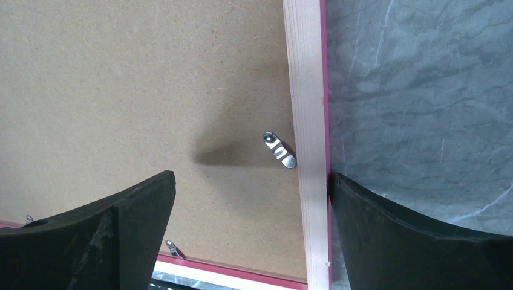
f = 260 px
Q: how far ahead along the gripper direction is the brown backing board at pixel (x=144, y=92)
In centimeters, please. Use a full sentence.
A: The approach-axis offset between the TCP and the brown backing board at pixel (x=144, y=92) is 4.7 centimeters.
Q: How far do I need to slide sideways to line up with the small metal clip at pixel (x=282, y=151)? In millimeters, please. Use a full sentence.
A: The lateral move that lines the hand up with the small metal clip at pixel (x=282, y=151) is 18 millimeters to the right.
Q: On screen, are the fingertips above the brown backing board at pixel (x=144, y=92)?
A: No.
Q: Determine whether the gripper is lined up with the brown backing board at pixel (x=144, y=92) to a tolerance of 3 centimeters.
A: No
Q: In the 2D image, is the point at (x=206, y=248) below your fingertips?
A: Yes.
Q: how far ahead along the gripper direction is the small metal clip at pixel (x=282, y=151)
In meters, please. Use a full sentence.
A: Projected onto the approach axis, the distance from the fingertips to the small metal clip at pixel (x=282, y=151) comes to 0.011 meters.
